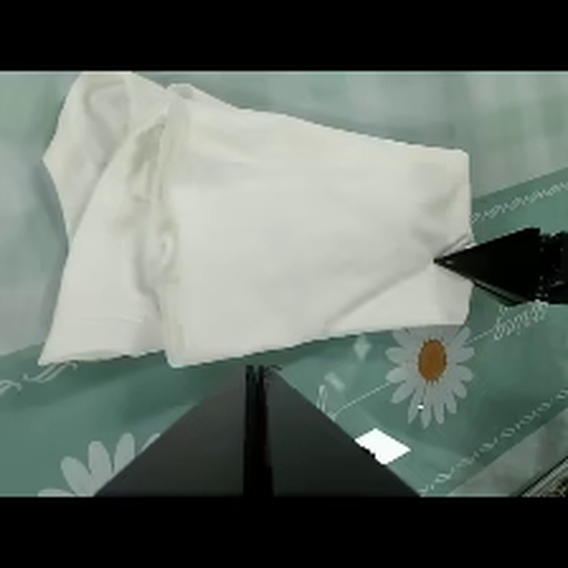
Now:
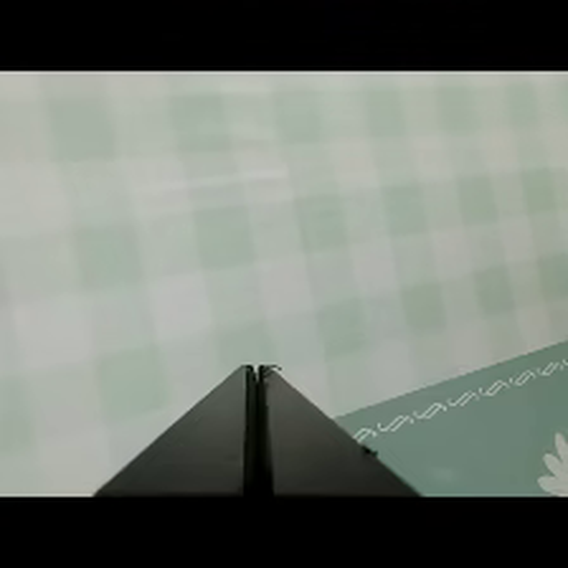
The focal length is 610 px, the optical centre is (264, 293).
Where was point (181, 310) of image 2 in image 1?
out of view
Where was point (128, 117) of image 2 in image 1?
out of view
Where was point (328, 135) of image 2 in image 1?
out of view
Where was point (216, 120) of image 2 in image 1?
out of view
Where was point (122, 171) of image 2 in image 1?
out of view
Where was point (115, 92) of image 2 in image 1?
out of view
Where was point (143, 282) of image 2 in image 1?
out of view
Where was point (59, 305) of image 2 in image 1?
out of view
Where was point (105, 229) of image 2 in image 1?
out of view
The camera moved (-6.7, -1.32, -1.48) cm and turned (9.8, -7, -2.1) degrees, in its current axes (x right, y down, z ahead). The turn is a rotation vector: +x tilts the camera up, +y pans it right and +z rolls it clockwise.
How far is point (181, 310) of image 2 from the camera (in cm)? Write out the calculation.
Match in image 1: out of view, so can't triangulate
Estimated depth ≈ 38.9 cm
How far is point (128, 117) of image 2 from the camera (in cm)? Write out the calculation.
Match in image 1: out of view, so can't triangulate
Estimated depth ≈ 38.6 cm
